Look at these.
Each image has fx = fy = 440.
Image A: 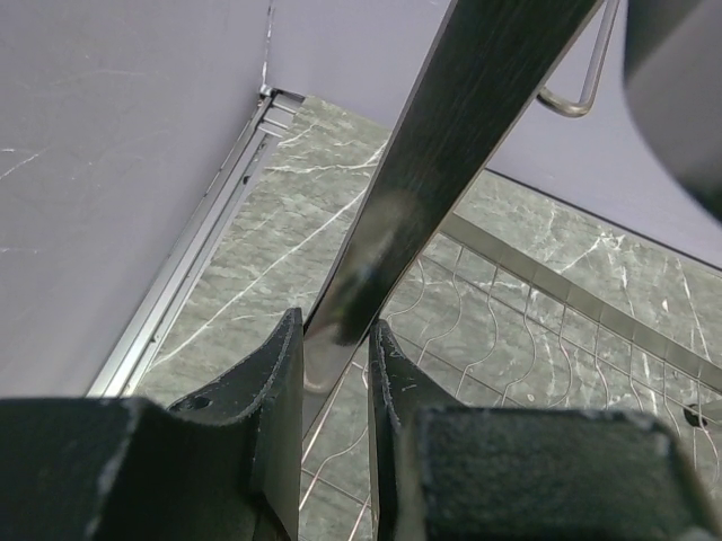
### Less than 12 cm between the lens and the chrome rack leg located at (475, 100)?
Yes

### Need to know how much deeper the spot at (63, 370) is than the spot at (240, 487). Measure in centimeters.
21.7 cm

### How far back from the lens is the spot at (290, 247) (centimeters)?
42.5 cm

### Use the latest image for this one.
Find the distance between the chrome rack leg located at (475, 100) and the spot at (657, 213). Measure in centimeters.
62.4 cm

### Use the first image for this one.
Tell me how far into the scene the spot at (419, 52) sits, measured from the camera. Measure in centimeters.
47.3 cm

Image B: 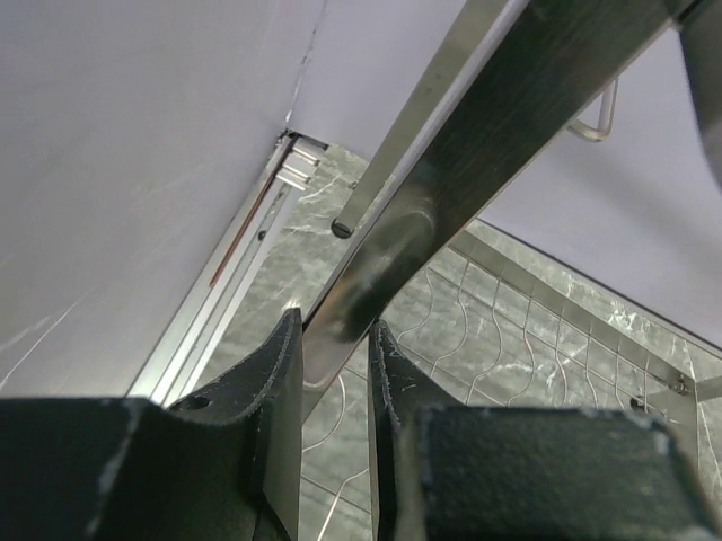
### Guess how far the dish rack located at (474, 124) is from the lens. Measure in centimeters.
8.4 cm

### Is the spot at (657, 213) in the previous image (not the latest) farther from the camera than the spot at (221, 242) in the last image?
Yes

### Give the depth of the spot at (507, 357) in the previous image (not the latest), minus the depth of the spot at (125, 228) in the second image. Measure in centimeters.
26.2 cm

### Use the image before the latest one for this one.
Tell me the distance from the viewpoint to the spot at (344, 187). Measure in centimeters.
48.2 cm

